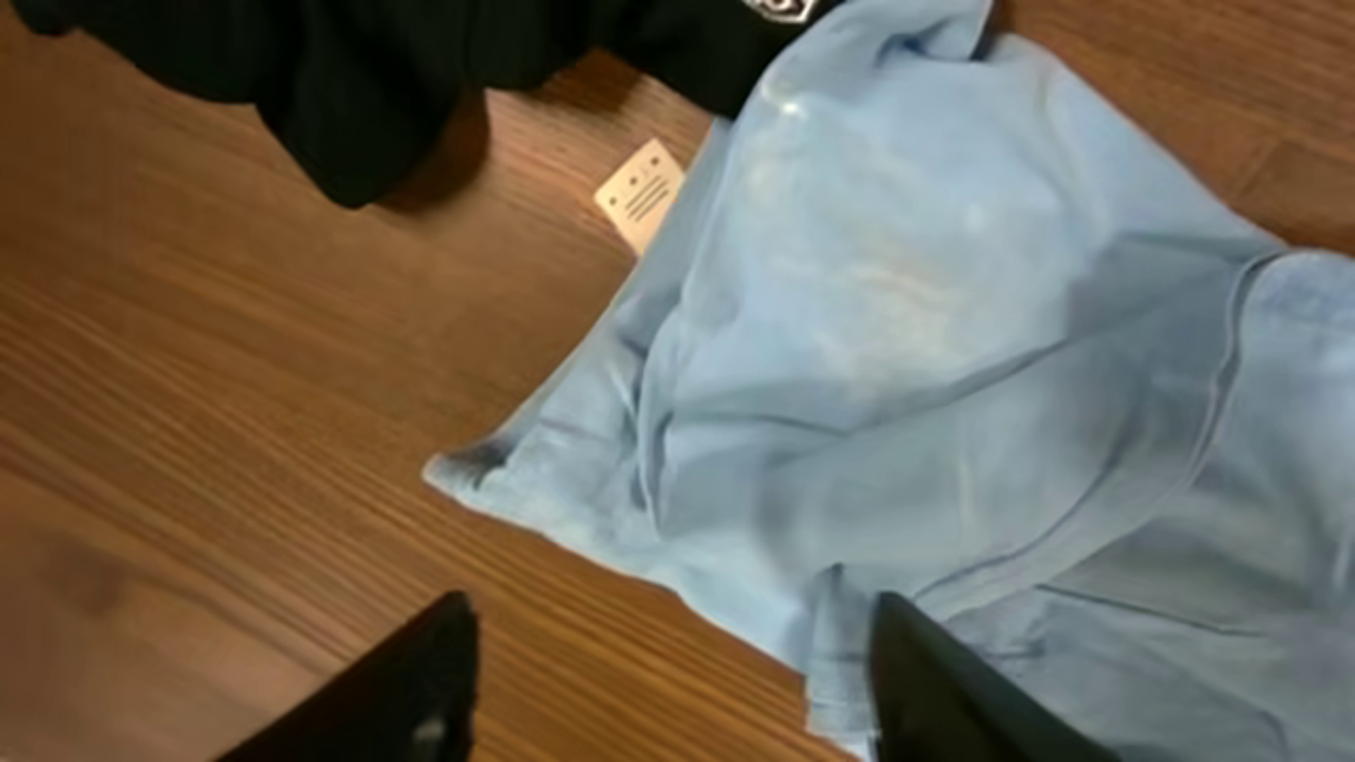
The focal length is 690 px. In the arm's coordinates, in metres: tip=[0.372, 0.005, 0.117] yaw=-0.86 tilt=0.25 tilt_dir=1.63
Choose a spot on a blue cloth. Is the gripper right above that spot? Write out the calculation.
Blue cloth: at (896, 390)
Going straight down, the gripper lands at: (755, 385)
Gap right in the image ≈ 0.040 m
Gap up in the image ≈ 0.002 m
Image right, in the arm's axes = (cos(yaw), sin(yaw)) = (cos(-0.86), sin(-0.86)) = (0.652, -0.758)
Image up, in the arm's axes = (-sin(yaw), cos(yaw)) = (0.758, 0.652)
Move = gap right * image right + gap up * image up = 0.040 * (0.652, -0.758) + 0.002 * (0.758, 0.652) = (0.028, -0.029) m
New position = tip + move = (0.372, 0.005) + (0.028, -0.029) = (0.400, -0.024) m
Distance to move = sqrt(0.028^2 + (-0.029)^2) = 0.040 m
Lined up (within 0.02 m)? 0.040 >= 0.02, so no
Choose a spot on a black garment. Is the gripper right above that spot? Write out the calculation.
Black garment: at (354, 70)
Going straight down, the gripper lands at: (755, 385)
Gap right in the image ≈ -0.106 m
Gap up in the image ≈ 0.085 m
Image right, in the arm's axes = (cos(yaw), sin(yaw)) = (cos(-0.86), sin(-0.86)) = (0.652, -0.758)
Image up, in the arm's axes = (-sin(yaw), cos(yaw)) = (0.758, 0.652)
Move = gap right * image right + gap up * image up = -0.106 * (0.652, -0.758) + 0.085 * (0.758, 0.652) = (-0.005, 0.136) m
New position = tip + move = (0.372, 0.005) + (-0.005, 0.136) = (0.367, 0.141) m
Distance to move = sqrt((-0.005)^2 + 0.136^2) = 0.136 m
Lined up (within 0.02 m)? 0.136 >= 0.02, so no
